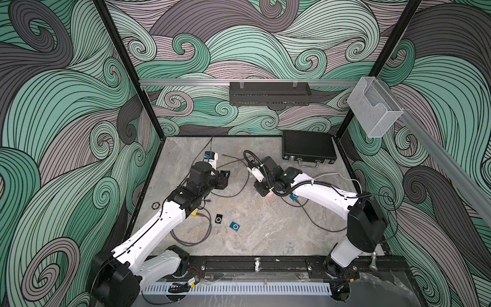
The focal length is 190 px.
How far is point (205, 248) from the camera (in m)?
0.80
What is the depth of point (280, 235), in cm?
83.9
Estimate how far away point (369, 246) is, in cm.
44.9
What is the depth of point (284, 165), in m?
1.10
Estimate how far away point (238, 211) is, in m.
0.91
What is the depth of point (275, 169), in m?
0.66
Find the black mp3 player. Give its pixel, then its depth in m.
(219, 217), 0.877 m
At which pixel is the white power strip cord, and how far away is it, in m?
(348, 179), 1.026 m
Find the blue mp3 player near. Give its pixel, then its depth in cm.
(235, 227), 84.9 cm
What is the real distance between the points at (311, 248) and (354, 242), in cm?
36.8
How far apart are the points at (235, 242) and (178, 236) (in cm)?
25.7
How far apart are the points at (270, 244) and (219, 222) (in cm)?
24.9
